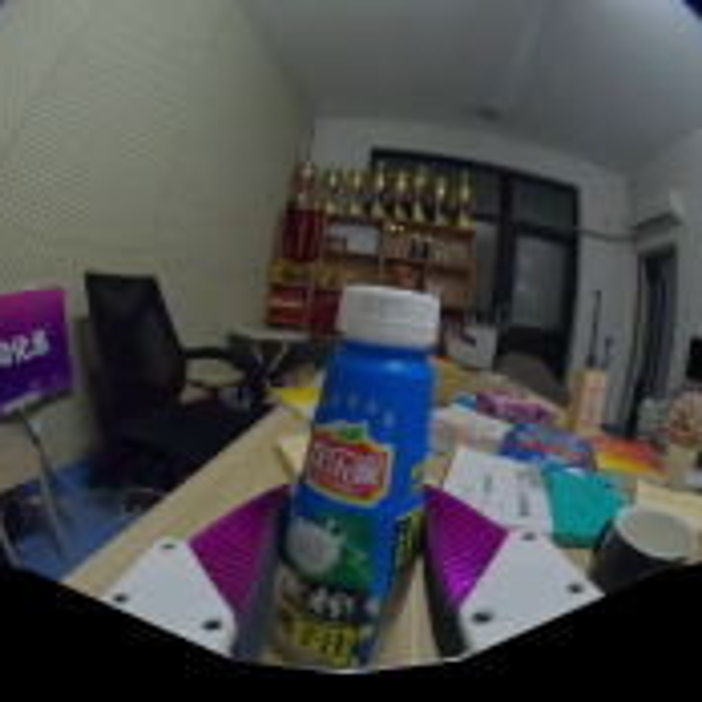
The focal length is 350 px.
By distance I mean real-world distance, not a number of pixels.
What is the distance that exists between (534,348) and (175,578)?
3.894 m

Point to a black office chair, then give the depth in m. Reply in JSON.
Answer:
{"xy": [147, 357], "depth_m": 1.252}

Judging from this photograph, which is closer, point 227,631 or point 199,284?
point 227,631

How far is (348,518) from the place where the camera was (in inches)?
3.81

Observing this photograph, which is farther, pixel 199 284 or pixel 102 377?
pixel 199 284

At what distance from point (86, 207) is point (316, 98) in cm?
276.9

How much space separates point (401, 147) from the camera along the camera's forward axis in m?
3.256

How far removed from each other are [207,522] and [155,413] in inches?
43.33

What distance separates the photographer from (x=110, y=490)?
1.276 m

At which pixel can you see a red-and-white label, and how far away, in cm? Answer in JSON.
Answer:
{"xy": [348, 465], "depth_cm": 9.8}

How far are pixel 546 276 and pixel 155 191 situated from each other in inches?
142.30

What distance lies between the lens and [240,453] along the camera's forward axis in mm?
487

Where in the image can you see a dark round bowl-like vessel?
(647,542)

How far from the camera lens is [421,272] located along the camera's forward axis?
326.0cm

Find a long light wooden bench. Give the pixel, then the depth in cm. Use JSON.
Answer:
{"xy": [211, 494], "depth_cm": 36.4}

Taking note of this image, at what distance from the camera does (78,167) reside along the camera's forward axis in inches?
36.46

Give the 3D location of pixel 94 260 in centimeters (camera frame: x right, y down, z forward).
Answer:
(-112.4, -40.1, 120.3)

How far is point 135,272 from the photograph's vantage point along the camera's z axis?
4.910 ft

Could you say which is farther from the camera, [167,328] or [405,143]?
[405,143]

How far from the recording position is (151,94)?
3.739 ft

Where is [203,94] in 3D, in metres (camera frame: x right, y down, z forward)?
(-0.873, -1.527, 1.529)
